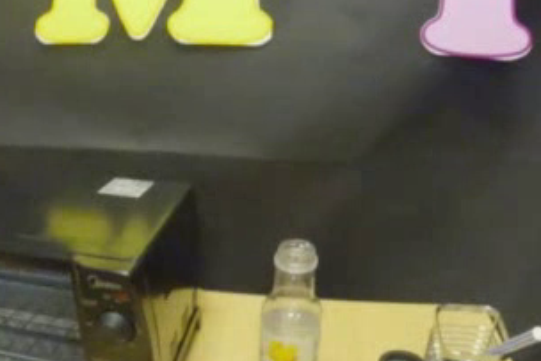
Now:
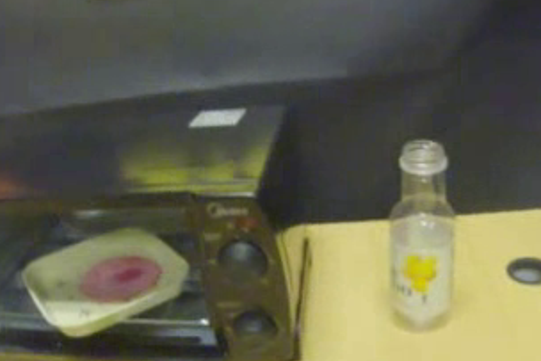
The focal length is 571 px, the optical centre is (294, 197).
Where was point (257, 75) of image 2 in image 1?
[179, 145]
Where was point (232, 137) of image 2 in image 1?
[140, 206]
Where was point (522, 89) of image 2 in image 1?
[432, 184]
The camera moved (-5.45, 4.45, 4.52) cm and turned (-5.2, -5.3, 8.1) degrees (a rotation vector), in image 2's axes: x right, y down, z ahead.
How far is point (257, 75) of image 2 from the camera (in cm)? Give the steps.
Same point in image 1: (179, 145)
Lens distortion: too large to triangulate
Depth ≈ 75.2 cm
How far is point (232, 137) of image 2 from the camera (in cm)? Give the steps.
Same point in image 1: (140, 206)
Lens distortion: too large to triangulate
Depth ≈ 53.0 cm
